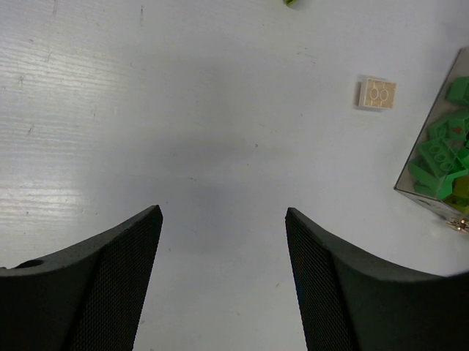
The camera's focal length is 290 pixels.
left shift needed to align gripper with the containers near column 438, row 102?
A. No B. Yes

A. No

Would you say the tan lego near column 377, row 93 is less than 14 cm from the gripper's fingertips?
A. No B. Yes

A. No

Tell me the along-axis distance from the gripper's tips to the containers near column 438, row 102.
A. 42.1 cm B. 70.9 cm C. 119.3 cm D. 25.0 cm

D. 25.0 cm

